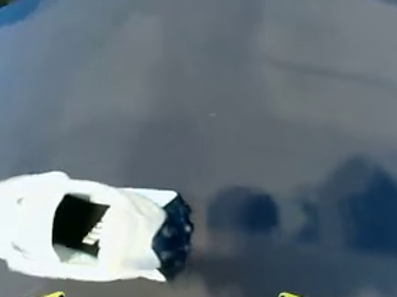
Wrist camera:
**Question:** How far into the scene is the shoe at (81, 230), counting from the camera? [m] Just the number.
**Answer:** 0.274

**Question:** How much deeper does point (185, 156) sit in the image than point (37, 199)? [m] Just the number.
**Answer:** 0.079

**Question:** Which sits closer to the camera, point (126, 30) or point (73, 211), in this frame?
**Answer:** point (73, 211)

